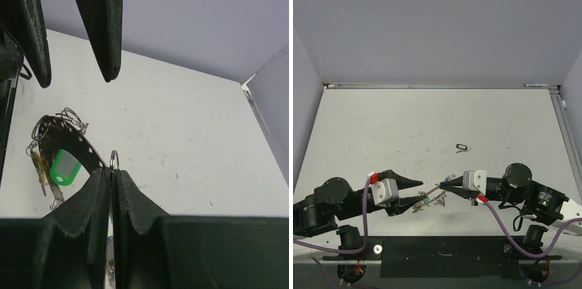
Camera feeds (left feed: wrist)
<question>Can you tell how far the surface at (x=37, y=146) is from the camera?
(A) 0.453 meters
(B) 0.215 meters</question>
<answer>(A) 0.453 meters</answer>
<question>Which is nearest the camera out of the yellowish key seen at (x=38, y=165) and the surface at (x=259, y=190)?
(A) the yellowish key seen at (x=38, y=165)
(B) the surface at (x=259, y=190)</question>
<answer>(A) the yellowish key seen at (x=38, y=165)</answer>
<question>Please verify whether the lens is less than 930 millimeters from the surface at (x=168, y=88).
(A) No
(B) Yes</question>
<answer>(B) Yes</answer>
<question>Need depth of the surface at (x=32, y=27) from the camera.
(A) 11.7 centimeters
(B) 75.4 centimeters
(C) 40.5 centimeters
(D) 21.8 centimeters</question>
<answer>(A) 11.7 centimeters</answer>
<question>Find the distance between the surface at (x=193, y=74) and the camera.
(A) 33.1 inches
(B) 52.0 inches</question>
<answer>(A) 33.1 inches</answer>
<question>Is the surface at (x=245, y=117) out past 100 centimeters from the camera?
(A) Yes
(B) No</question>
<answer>(B) No</answer>
